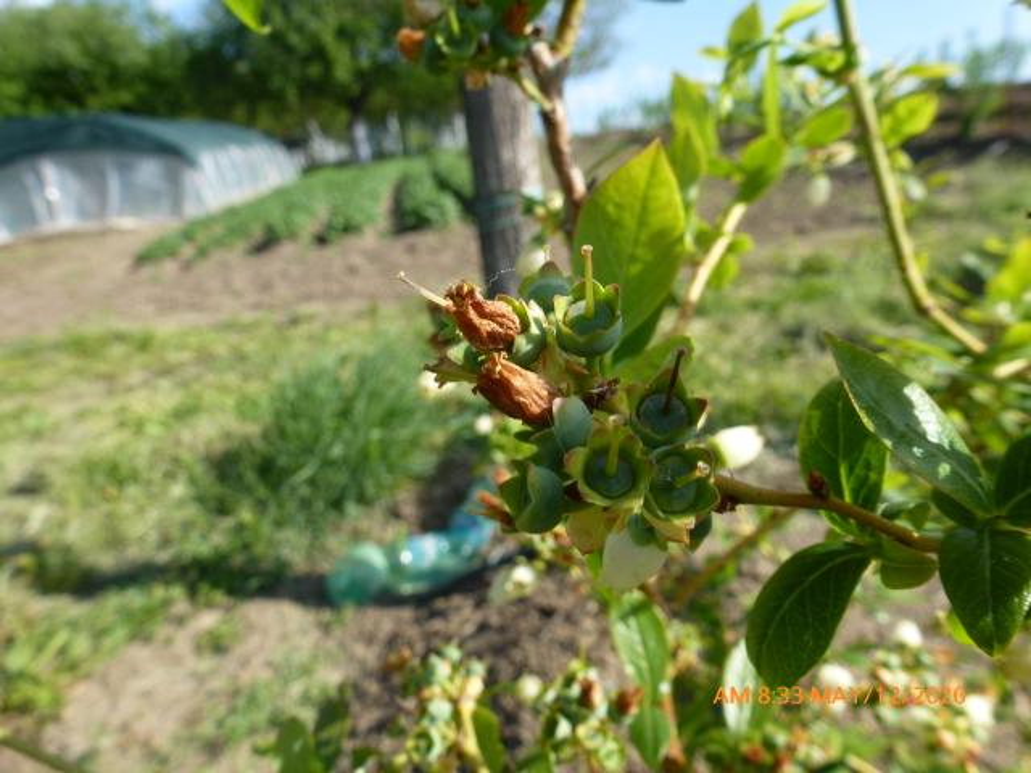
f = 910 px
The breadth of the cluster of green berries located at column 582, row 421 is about 3.5 cm.
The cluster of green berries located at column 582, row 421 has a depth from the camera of 12.6 cm.
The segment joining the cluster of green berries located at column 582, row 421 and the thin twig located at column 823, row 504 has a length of 3.9 cm.
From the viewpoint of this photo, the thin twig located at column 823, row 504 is 13.5 cm away.
